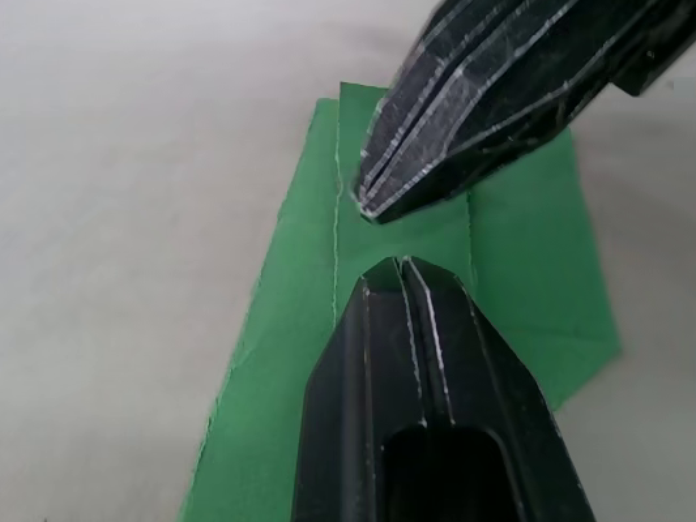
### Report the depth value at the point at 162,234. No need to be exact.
Roughly 13 centimeters.

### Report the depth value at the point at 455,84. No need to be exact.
Roughly 8 centimeters.

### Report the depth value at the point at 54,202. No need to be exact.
Roughly 14 centimeters.

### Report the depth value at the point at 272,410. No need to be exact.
Roughly 9 centimeters.

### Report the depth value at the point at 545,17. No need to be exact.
Roughly 8 centimeters.

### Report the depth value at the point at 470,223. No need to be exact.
Roughly 12 centimeters.

